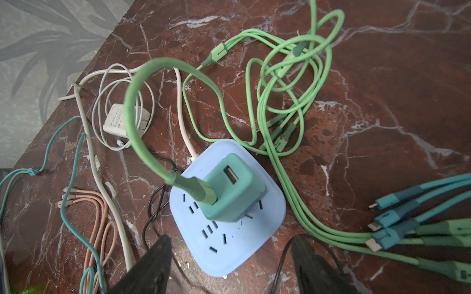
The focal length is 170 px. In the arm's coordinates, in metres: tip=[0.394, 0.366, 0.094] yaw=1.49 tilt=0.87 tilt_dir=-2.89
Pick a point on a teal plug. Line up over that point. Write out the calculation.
Teal plug: at (239, 189)
Going straight down, the gripper lands at: (249, 232)
Offset right in the image ≈ 0.007 m (measured in the arm's xy plane; from this camera angle, the point appears left of the landing spot)
Offset up in the image ≈ 0.028 m
Image right, in the arm's axes = (cos(yaw), sin(yaw)) = (cos(1.49), sin(1.49)) = (0.081, 0.997)
Image up, in the arm's axes = (-sin(yaw), cos(yaw)) = (-0.997, 0.081)
Move = offset right × image right + offset up × image up = 0.007 × (0.081, 0.997) + 0.028 × (-0.997, 0.081) = (-0.027, 0.009) m
New position = tip + move = (0.394, 0.366) + (-0.027, 0.009) = (0.367, 0.375) m
Length of the move = √((-0.027)² + 0.009²) = 0.028 m
Already lined up (within 0.02 m)? 0.028 ≥ 0.02, so no
